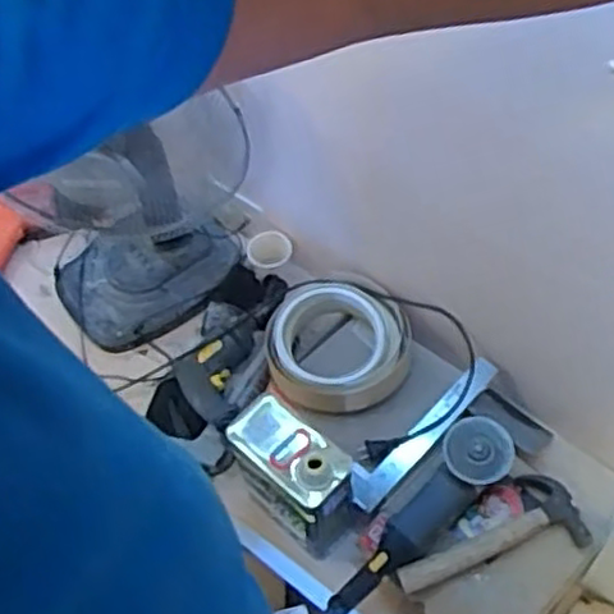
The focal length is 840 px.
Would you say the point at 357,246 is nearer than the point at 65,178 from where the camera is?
No

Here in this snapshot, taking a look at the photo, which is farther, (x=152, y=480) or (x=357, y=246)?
(x=357, y=246)

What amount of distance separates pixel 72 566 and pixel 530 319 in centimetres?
99.1

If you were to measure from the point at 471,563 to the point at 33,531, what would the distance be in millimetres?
991

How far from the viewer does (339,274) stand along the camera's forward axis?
136.1 cm

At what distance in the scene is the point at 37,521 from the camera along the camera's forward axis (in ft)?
0.904

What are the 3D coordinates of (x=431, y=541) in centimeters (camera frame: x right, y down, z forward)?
(17.2, 32.4, 115.9)

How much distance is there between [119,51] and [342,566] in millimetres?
1105

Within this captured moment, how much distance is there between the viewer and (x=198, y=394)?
4.492ft

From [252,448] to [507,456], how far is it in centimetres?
35.0

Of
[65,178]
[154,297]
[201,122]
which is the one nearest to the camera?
[65,178]

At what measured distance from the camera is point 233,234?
1512mm

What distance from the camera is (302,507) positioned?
3.577 ft

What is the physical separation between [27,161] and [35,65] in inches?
1.83

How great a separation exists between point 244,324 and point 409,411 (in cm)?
32.0

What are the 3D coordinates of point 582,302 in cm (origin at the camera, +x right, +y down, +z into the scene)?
(36.8, -0.6, 110.9)

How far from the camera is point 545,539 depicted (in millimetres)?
1175

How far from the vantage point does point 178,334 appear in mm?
1466

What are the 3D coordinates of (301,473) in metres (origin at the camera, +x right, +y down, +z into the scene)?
(-0.007, 0.213, 1.082)

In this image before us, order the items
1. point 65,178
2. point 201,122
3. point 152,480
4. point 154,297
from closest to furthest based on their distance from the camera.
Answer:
1. point 152,480
2. point 65,178
3. point 201,122
4. point 154,297

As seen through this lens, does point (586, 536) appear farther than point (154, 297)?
No

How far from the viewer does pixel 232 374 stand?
1375 mm

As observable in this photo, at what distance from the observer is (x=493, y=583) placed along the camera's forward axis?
1.163 m
